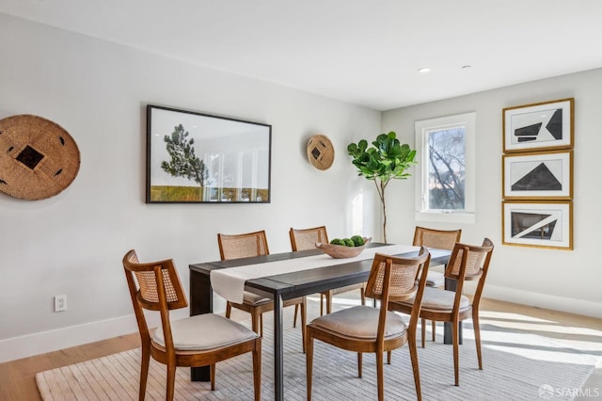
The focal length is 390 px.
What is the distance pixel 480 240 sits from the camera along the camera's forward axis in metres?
4.68

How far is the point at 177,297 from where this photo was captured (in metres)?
1.80

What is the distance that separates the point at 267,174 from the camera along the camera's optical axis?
427 cm

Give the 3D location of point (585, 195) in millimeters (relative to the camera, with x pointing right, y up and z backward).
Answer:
(2822, 51, -3902)

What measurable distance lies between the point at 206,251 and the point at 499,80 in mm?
3562

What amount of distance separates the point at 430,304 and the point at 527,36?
2.24 m

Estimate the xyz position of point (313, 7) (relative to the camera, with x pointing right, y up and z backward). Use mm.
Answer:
(84, 1284, -2613)

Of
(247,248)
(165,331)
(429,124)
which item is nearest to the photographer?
(165,331)

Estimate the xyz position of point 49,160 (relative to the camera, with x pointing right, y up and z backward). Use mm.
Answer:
(-1842, 293, -2881)

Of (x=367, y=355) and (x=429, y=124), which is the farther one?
(x=429, y=124)

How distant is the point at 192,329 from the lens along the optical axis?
6.60 feet

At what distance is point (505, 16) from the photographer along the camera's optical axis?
2.75 m

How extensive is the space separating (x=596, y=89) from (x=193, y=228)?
413 cm

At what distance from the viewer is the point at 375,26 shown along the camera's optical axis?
2.92m

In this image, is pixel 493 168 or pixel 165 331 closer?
pixel 165 331

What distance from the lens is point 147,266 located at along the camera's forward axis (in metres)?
1.73

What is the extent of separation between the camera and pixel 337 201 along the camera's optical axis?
5.12 meters

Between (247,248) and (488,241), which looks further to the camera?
(247,248)

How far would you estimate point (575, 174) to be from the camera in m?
3.97

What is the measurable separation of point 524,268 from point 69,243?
4465mm

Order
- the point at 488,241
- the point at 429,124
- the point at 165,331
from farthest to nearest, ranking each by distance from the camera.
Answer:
1. the point at 429,124
2. the point at 488,241
3. the point at 165,331

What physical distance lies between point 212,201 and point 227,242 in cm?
91

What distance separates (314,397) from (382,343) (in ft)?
1.94
